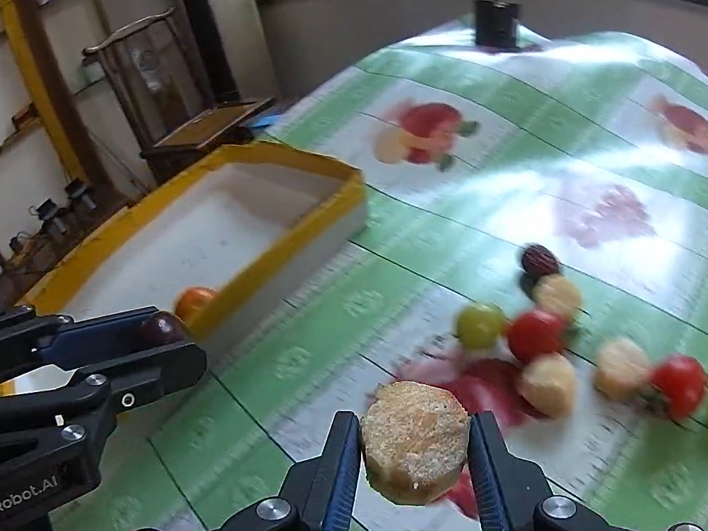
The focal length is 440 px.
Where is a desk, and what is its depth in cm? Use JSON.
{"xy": [545, 152], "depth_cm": 35.5}
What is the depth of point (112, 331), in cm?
15.1
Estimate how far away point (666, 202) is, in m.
0.296
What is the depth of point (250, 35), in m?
1.555
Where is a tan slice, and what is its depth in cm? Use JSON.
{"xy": [415, 441], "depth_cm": 11.0}
